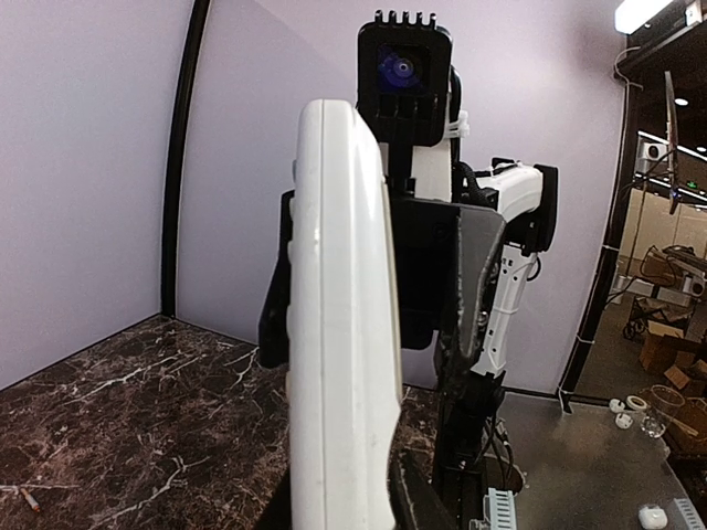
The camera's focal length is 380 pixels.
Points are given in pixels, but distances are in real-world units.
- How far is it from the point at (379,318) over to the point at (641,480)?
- 74.2 cm
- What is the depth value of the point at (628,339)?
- 345.3 cm
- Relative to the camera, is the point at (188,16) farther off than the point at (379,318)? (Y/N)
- Y
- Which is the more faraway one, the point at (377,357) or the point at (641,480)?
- The point at (641,480)
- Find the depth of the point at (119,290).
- 78.2 cm
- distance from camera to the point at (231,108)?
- 82.3 cm
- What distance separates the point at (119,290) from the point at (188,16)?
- 70.7 cm
